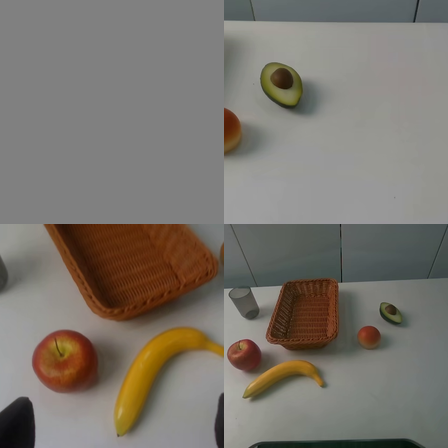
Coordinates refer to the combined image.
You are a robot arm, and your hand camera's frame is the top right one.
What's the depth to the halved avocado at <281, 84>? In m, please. 0.441 meters
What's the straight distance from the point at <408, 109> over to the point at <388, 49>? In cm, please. 14.2 centimeters
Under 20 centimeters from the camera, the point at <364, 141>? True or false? false
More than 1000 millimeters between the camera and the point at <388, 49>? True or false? false
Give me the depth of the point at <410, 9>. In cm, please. 68.6 centimeters
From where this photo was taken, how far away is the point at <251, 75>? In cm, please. 51.5 centimeters
